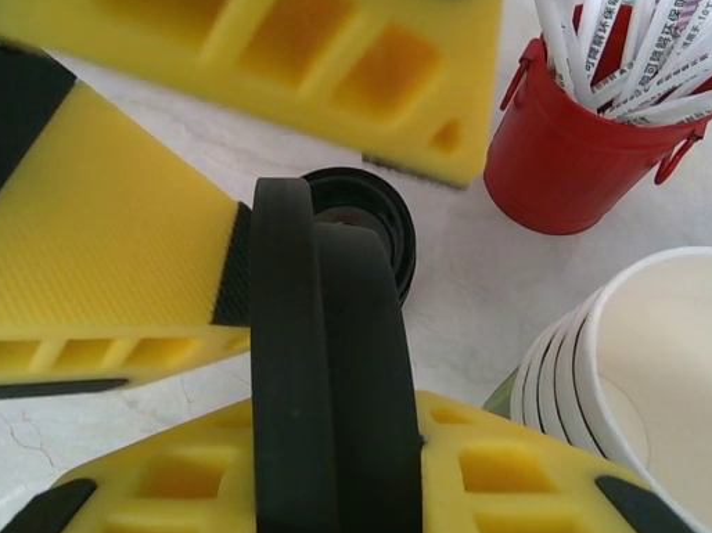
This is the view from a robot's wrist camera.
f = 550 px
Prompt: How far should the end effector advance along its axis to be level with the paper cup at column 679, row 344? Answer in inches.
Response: 3.8

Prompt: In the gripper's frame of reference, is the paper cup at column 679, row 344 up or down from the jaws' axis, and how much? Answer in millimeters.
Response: down by 62

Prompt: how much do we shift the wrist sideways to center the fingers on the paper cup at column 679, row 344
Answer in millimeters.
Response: right by 130

